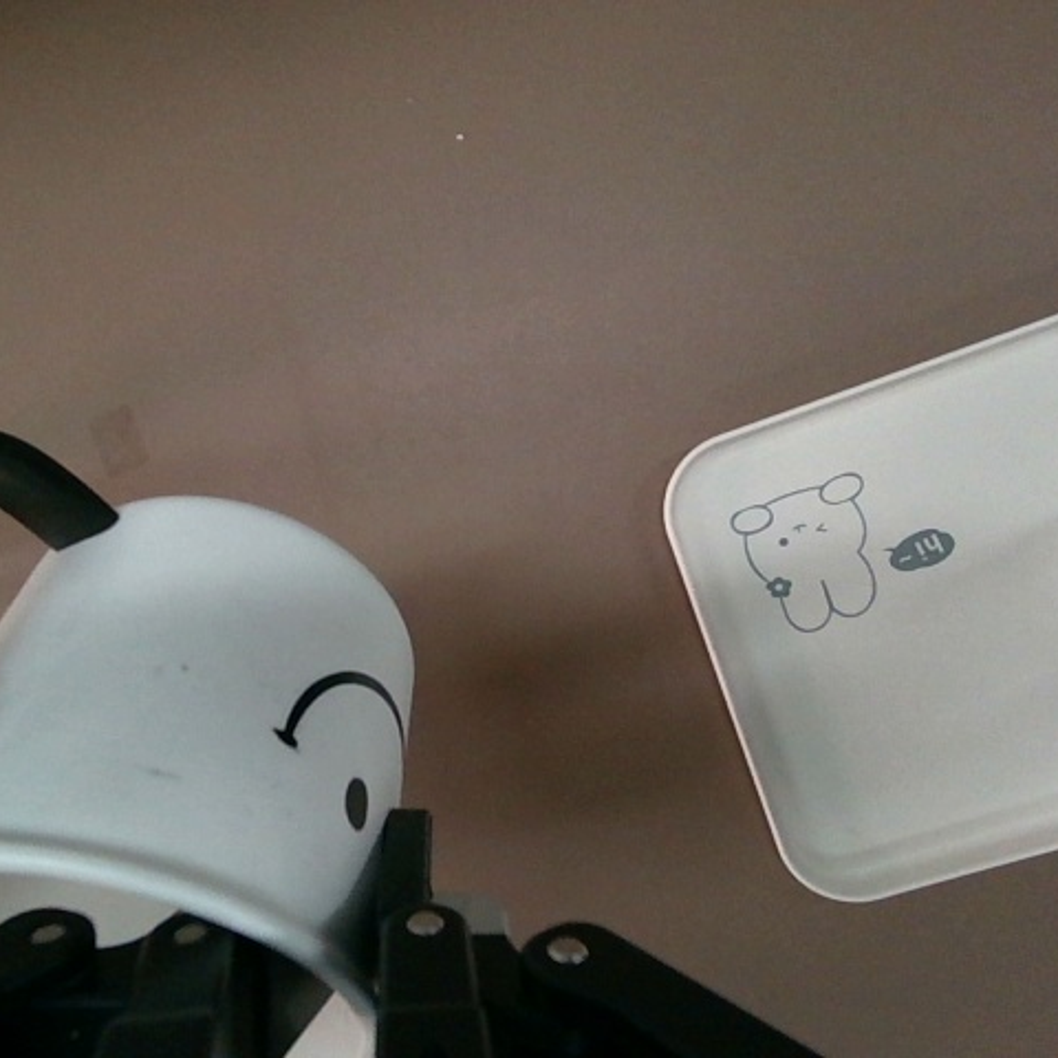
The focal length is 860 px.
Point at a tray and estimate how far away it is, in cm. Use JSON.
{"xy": [948, 640], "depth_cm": 37.6}
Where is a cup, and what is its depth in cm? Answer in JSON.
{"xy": [155, 728], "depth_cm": 12.8}
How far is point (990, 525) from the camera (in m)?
0.371
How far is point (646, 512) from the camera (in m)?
0.390
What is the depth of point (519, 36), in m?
0.384
